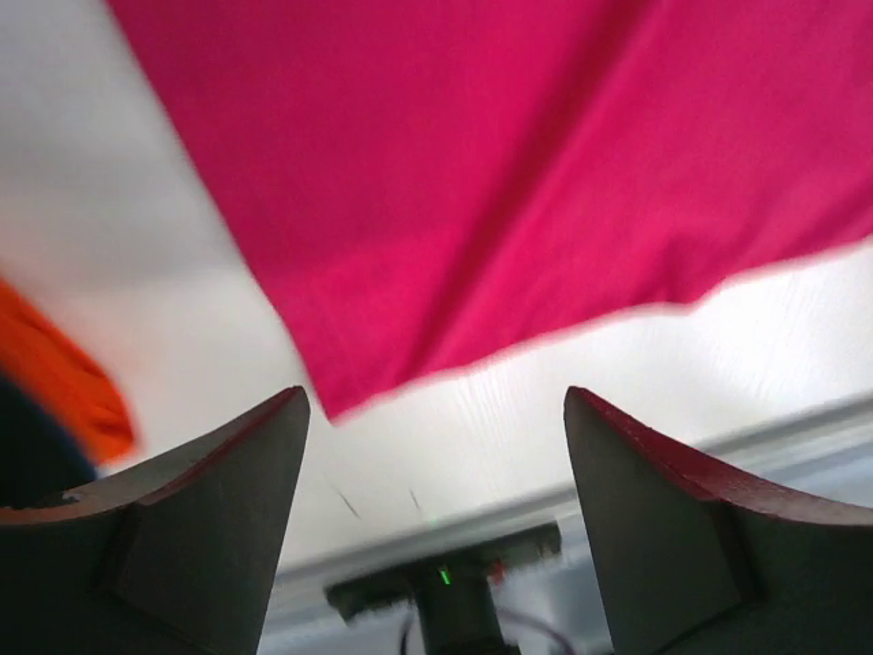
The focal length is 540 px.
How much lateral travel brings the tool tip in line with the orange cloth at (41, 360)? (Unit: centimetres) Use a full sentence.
Compared with the fingertips, the orange cloth at (41, 360) sits off to the side by 13.8 centimetres to the left.
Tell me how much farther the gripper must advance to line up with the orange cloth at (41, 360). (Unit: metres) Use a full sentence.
Moving straight along its axis, the tool tip reaches the level of the orange cloth at (41, 360) after 0.029 metres.
